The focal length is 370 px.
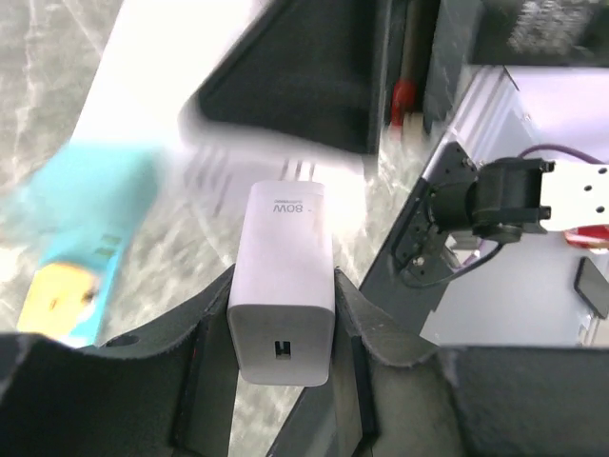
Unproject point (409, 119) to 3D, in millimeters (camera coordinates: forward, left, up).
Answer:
(123, -35, 37)

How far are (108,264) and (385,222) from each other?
311 millimetres

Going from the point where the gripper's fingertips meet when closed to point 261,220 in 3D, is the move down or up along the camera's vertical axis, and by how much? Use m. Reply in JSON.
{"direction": "up", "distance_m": 0.021}

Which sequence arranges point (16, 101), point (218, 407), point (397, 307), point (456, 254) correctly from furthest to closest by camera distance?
point (456, 254) > point (397, 307) > point (16, 101) > point (218, 407)

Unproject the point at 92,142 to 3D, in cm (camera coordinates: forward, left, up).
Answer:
(14.3, 8.2, 3.4)

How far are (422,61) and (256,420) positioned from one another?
1.183 ft

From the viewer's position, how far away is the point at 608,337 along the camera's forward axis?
760mm

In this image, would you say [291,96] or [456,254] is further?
[456,254]

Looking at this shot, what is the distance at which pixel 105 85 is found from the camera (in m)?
0.142

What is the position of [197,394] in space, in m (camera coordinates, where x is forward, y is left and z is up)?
(0.082, 0.024, -0.036)

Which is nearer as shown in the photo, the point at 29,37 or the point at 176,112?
the point at 176,112

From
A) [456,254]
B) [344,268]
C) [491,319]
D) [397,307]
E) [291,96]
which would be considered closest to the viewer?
[291,96]

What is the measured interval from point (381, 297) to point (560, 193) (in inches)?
8.48

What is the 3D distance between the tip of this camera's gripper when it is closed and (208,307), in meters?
0.053

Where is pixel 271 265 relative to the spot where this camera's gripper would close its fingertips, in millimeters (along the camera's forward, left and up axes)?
(-34, 4, 7)

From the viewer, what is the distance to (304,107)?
0.129 m

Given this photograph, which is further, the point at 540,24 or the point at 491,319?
the point at 491,319

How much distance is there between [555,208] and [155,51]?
36.4cm

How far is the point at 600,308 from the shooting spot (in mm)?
740

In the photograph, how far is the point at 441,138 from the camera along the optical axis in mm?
521

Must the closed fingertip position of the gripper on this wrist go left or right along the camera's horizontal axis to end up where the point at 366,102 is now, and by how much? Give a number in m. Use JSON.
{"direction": "right", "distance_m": 0.027}

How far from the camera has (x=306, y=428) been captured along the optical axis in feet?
1.297

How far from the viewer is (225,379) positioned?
0.358 ft

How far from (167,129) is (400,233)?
14.56 inches

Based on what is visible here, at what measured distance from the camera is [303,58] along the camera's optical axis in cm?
11.8

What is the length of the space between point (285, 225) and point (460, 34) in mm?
74

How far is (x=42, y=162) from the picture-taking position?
28.4 cm
